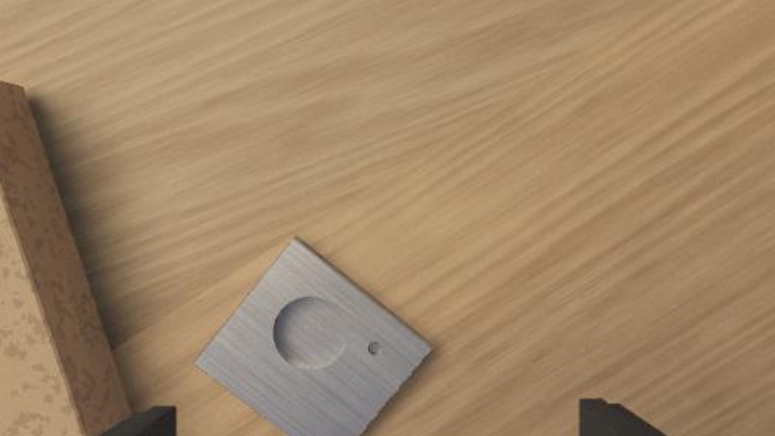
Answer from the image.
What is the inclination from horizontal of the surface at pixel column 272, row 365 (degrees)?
0
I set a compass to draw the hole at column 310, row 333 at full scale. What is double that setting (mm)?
28
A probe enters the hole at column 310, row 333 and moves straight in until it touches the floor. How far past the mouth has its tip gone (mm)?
7
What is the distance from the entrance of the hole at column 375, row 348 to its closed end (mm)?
5
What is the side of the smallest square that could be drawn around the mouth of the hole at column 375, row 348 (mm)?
5
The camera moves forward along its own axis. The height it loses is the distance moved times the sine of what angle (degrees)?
86
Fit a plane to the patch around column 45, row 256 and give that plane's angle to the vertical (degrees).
0
